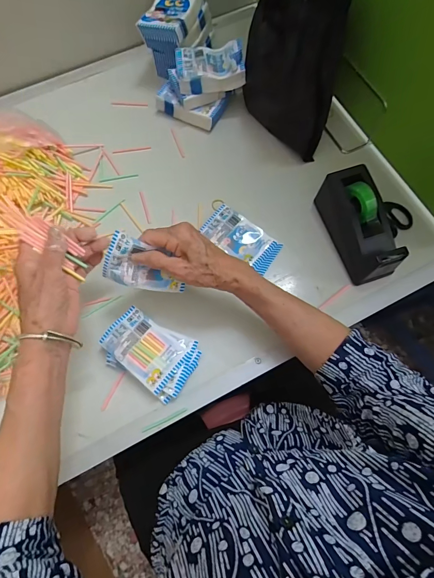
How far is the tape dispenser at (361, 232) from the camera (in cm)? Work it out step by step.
Endpoints: (333, 172), (385, 277)
Physical span ≈ 16.0 cm
Span in pixels = √((385 - 333)² + (277 - 172)²) = 117 px
Focal length ≈ 330 px
Depth = focal length · physical span / span in pixels = 330 · 16.0 / 117 = 45.1 cm
